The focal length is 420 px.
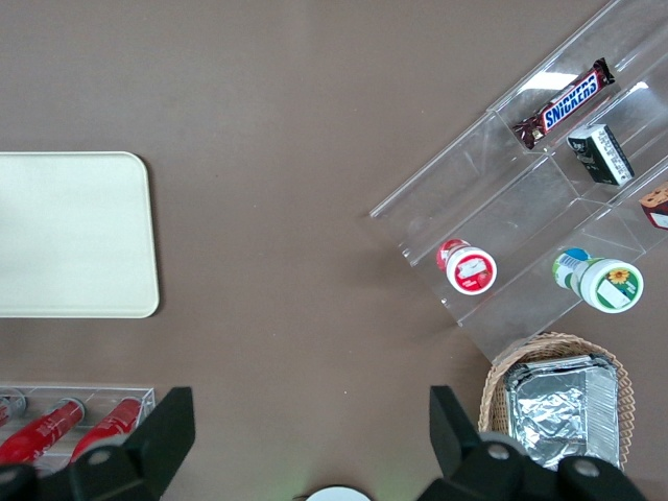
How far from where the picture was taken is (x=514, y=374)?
0.563 m

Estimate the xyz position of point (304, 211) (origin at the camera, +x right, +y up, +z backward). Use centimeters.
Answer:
(-5.3, 5.3, -60.5)

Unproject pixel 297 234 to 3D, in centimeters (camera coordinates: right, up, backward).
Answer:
(-6.2, 1.9, -61.1)

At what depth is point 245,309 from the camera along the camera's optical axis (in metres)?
0.637

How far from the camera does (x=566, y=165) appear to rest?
0.582m

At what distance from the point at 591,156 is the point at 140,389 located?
2.407 ft

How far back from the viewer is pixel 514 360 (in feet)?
1.852

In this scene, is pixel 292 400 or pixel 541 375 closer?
pixel 541 375

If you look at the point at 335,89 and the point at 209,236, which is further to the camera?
the point at 209,236

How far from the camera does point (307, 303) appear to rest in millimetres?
631

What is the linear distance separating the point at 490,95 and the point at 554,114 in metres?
0.090

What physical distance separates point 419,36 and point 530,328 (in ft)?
1.364

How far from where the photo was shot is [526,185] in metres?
0.587

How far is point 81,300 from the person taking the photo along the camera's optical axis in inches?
25.37

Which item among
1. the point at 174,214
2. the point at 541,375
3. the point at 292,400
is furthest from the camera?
the point at 292,400

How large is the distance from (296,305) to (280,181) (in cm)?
18.9

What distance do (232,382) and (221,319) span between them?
106mm

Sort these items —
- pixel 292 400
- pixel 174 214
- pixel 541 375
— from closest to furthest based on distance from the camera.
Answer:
pixel 541 375
pixel 174 214
pixel 292 400

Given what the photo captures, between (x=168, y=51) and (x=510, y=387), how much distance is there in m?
0.650

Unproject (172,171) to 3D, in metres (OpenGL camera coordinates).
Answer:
(-0.242, 0.110, -0.600)

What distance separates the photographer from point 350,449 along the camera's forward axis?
0.680 meters

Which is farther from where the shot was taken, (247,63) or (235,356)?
(235,356)

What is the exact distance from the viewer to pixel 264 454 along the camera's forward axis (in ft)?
2.257
